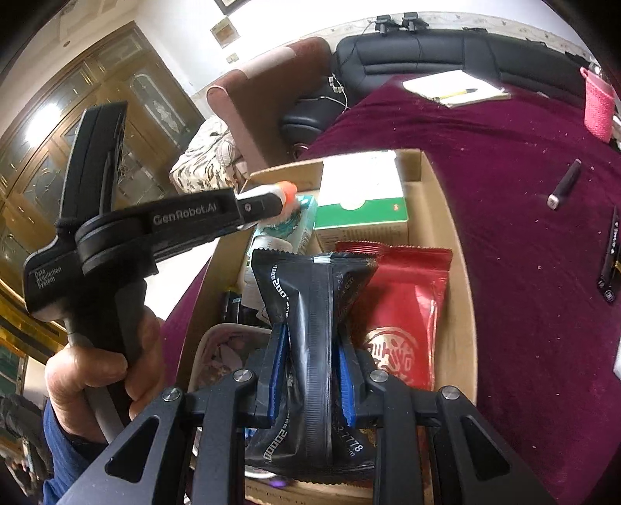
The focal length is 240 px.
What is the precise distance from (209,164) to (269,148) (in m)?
0.723

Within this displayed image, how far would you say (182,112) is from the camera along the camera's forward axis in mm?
2233

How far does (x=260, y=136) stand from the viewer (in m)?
1.138

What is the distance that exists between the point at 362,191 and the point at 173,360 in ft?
0.823

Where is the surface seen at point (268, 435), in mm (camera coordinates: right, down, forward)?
(-15, 68, 78)

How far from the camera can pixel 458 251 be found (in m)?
0.131

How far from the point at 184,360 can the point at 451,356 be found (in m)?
0.201

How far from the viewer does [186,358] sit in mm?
173

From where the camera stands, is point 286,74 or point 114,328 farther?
point 286,74

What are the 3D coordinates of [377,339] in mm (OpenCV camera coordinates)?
(40, 41, 127)

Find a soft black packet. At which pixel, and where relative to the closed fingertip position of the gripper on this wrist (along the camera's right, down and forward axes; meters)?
[312,310], offset (0.001, -0.018, -0.028)

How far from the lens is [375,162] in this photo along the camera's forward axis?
194 mm

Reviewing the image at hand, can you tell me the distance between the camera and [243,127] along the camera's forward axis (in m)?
1.054

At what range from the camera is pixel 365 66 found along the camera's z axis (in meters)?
1.018

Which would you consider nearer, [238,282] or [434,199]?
[434,199]

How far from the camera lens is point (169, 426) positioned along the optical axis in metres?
0.049

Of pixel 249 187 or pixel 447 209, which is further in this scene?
pixel 249 187

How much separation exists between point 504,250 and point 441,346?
104mm
